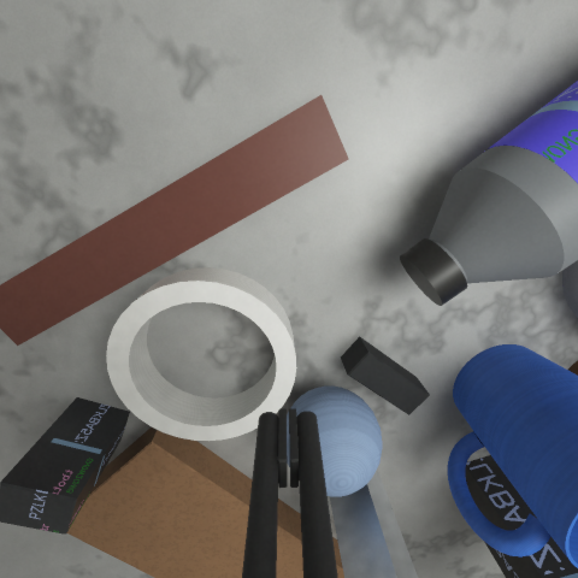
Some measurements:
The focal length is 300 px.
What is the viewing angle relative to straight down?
20 deg.
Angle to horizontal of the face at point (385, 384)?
0 deg.
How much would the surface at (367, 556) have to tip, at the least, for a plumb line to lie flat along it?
0 deg.
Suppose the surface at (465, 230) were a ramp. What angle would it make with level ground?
57 deg.
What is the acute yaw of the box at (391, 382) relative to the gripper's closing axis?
38 deg.
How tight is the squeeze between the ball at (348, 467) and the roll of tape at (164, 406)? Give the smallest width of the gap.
6 millimetres.
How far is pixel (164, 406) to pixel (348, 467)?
105 millimetres.
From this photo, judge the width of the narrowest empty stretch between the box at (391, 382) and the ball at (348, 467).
7 millimetres.
